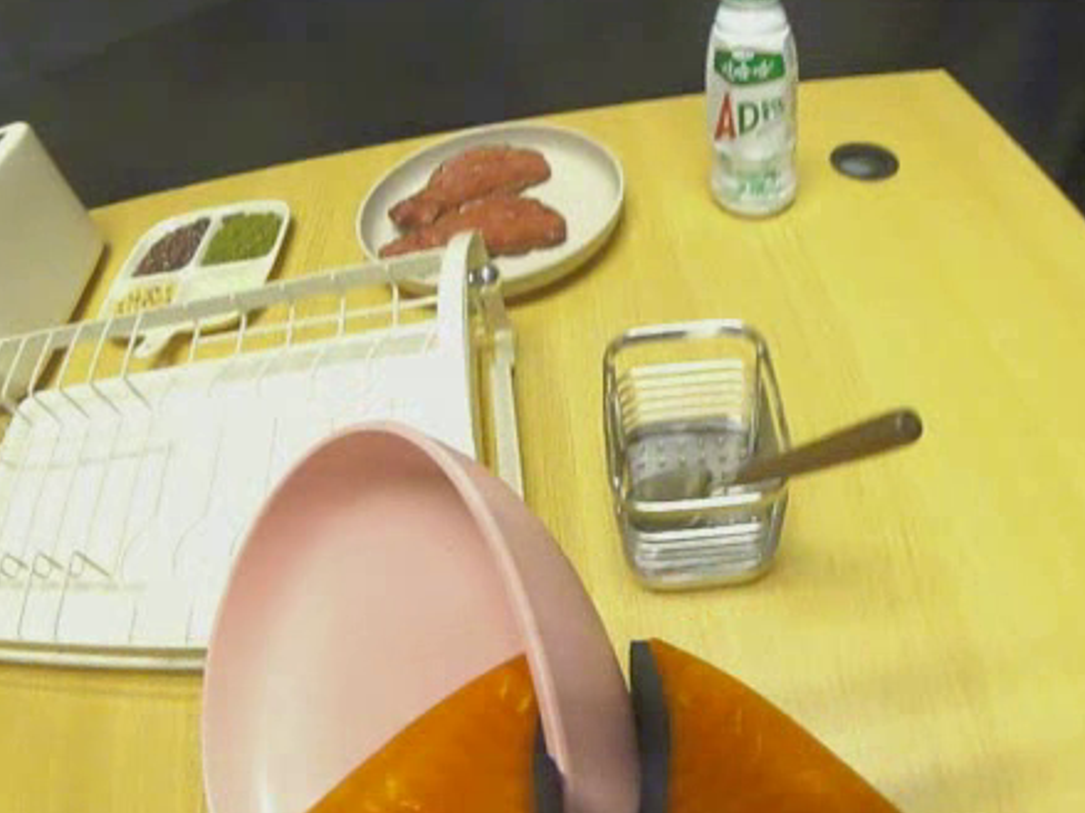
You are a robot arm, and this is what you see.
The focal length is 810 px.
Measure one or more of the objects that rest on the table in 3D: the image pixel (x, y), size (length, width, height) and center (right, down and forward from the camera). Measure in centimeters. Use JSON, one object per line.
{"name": "metal wire basket", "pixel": [700, 396], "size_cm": [19.3, 7.9, 9.6], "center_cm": [7.0, 0.0, 38.7]}

